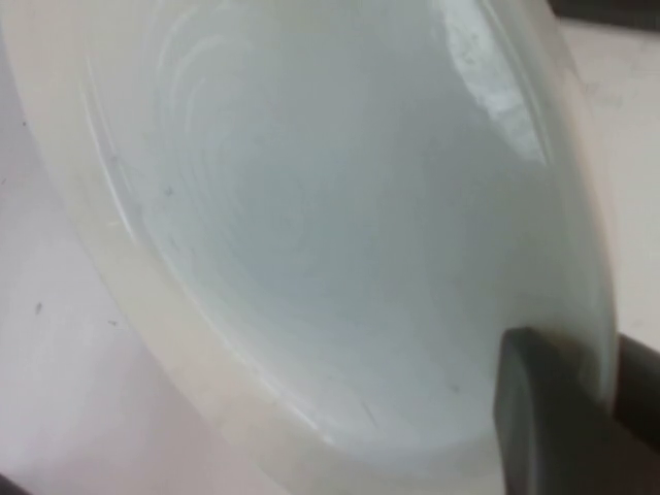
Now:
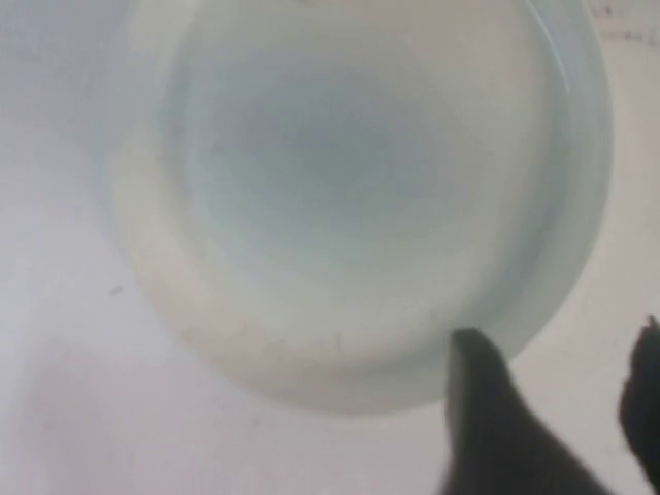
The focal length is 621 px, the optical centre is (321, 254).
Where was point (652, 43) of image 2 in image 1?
[628, 95]
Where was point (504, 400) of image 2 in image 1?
on the gripper
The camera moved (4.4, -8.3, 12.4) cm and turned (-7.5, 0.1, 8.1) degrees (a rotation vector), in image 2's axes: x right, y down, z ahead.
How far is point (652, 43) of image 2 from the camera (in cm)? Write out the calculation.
Match in image 1: (628, 95)
Lens distortion: small
Without the rotation = (628, 95) rotated by (7.5, -0.1, -8.1) degrees = (609, -39)
Shift in y = -39 - 43 = -82 px
Pixels from centre = -39 - 254 = -293 px
Depth = (focal length × move down - pixels from centre × move ahead) / shift = (621 × (-8.3) - (-293) × 12.4) / (-82) = (-5154.3 - (-3633.2)) / (-82) = -1521.1 / (-82) = 18.5 cm
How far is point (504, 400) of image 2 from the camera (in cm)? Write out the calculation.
Match in image 1: it moves with the camera, so can't triangulate
Depth by eye ≈ 9.0 cm
